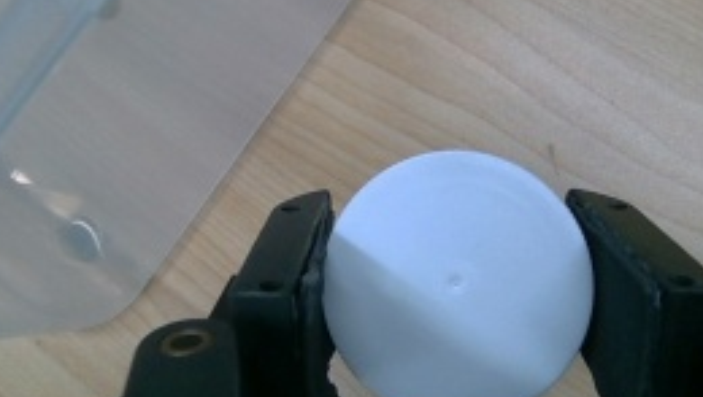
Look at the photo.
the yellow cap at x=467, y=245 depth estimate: Not found
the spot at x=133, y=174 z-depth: 145 mm
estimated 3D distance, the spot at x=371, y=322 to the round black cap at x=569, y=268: Not in view
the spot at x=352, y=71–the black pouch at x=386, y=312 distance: Black pouch not visible
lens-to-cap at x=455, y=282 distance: 78 mm
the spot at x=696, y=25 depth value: 171 mm
